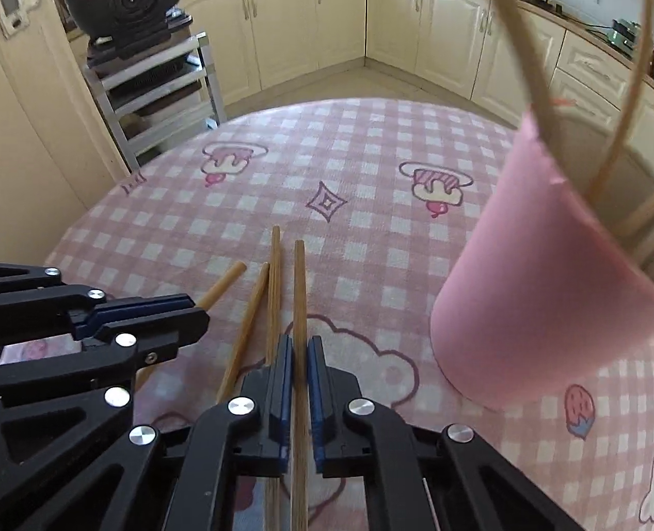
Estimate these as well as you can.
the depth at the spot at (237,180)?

Approx. 205 mm

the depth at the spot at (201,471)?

Approx. 52 mm

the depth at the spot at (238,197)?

Approx. 197 mm

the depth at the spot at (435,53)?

Approx. 1467 mm

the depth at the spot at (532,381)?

Approx. 91 mm

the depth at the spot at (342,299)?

Approx. 157 mm

